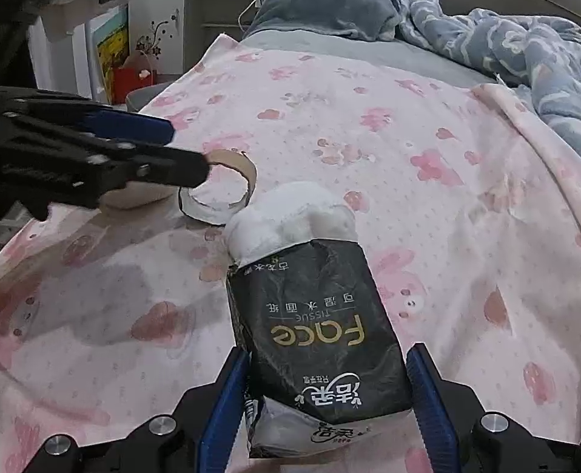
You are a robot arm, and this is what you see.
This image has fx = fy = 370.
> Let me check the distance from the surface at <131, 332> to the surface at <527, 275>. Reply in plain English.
249 millimeters or so.
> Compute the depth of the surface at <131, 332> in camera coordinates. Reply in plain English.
I'd say 176 millimeters.
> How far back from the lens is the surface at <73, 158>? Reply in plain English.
About 116 millimeters.
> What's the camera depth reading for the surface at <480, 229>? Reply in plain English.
Maybe 246 millimeters.
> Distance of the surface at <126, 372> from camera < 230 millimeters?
yes
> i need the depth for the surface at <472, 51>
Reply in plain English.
It's about 756 millimeters away.
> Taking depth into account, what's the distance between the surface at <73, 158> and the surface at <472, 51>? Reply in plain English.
I'd say 927 millimeters.
